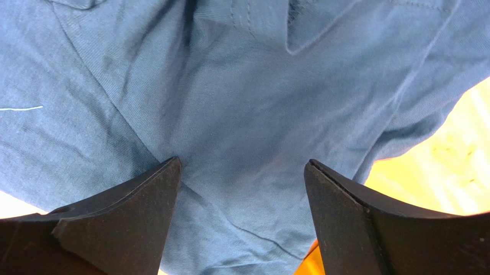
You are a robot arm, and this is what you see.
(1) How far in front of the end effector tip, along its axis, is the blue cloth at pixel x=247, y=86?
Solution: 28 mm.
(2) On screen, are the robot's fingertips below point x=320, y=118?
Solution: Yes.
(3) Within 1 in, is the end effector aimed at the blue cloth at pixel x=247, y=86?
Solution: No.
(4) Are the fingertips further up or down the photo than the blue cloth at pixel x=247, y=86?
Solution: Down.
